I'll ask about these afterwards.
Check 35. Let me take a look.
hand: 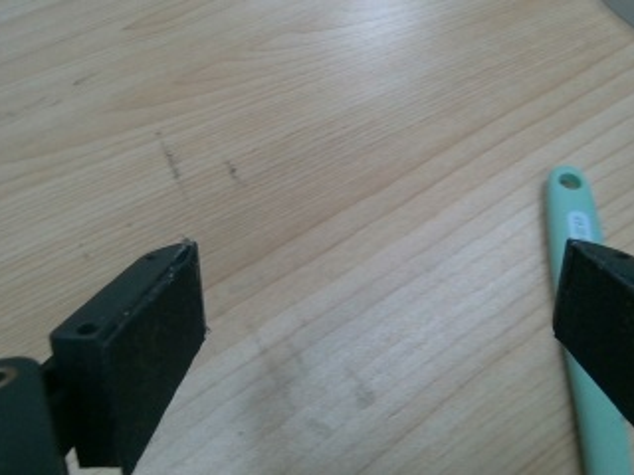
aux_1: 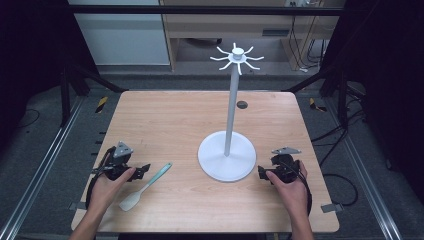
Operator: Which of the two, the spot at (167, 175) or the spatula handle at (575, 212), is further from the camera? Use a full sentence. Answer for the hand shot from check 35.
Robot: Comparing the spot at (167, 175) with the spatula handle at (575, 212), the object at greater depth is the spot at (167, 175).
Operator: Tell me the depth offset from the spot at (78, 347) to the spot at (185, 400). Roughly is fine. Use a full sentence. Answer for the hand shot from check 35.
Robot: With the spot at (78, 347) set to zero depth, the spot at (185, 400) sits at 0.07m.
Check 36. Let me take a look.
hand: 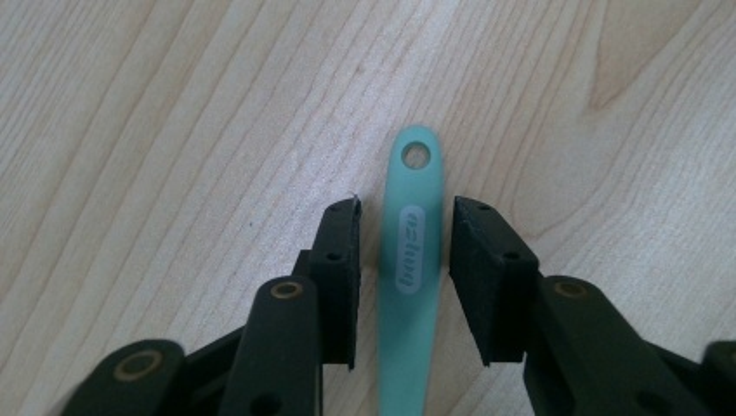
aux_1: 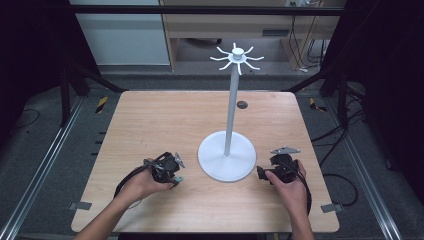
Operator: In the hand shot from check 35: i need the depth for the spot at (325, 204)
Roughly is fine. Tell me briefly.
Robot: From the lens, the spot at (325, 204) is about 0.17m away.
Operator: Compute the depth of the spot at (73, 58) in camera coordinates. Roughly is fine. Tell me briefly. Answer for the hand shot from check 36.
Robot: The scene depth at the spot at (73, 58) is 0.12m.
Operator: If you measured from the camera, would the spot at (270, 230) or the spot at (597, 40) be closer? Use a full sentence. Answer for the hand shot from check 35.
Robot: Comparing the spot at (270, 230) with the spot at (597, 40), the nearer to the camera is the spot at (270, 230).
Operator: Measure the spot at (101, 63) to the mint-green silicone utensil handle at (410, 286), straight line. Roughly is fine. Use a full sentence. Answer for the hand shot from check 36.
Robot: A string stretched from the spot at (101, 63) to the mint-green silicone utensil handle at (410, 286) would measure 0.12m.
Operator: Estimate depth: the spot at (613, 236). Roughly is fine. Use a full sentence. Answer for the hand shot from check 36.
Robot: From where the picture was taken, the spot at (613, 236) is about 0.11m away.
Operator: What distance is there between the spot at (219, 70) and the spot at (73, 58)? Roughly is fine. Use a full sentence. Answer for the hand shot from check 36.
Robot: Taking depth into account, the spot at (219, 70) and the spot at (73, 58) are 0.05m apart.
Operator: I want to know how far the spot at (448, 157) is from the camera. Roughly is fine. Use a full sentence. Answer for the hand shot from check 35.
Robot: Relative to the camera, the spot at (448, 157) sits at a depth of 0.17m.
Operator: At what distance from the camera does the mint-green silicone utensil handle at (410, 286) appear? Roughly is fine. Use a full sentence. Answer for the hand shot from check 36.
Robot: The range from the camera to the mint-green silicone utensil handle at (410, 286) is 0.11m.
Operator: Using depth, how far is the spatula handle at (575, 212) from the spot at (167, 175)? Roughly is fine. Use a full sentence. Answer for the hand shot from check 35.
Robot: A straight line from the spatula handle at (575, 212) to the spot at (167, 175) would be 0.16m long.
